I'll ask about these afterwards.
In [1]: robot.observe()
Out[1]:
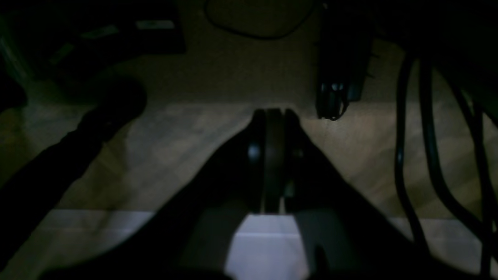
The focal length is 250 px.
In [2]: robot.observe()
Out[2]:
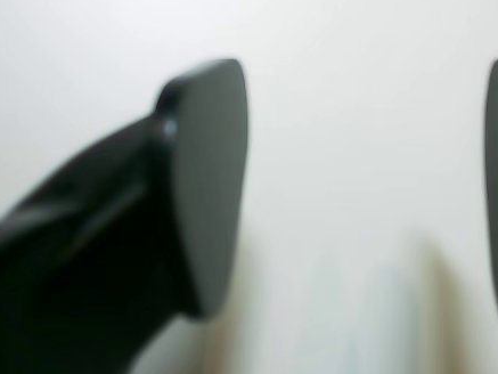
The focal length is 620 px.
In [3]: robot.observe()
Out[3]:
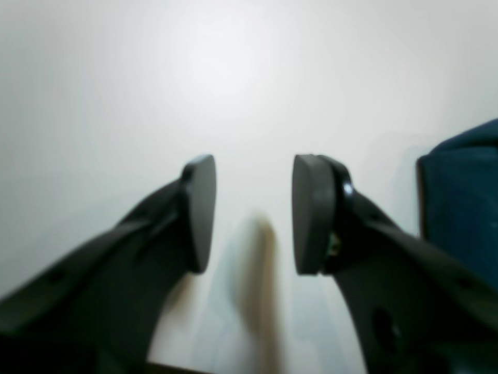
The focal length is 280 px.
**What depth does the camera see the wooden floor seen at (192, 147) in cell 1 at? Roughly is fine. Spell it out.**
one hundred centimetres

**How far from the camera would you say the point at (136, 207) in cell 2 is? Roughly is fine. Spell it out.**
eight centimetres

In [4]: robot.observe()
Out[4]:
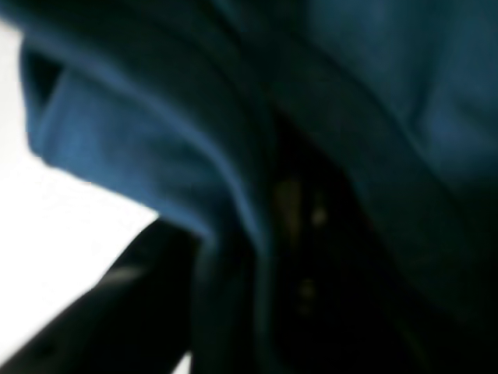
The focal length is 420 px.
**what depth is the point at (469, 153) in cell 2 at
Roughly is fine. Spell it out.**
sixteen centimetres

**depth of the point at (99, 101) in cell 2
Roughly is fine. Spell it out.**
sixteen centimetres

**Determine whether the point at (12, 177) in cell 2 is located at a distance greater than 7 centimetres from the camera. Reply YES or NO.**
YES

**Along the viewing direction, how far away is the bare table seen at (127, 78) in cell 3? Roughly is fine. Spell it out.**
fourteen centimetres

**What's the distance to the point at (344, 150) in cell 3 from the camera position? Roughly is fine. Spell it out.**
sixteen centimetres

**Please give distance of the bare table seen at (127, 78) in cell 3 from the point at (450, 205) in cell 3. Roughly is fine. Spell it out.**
nineteen centimetres

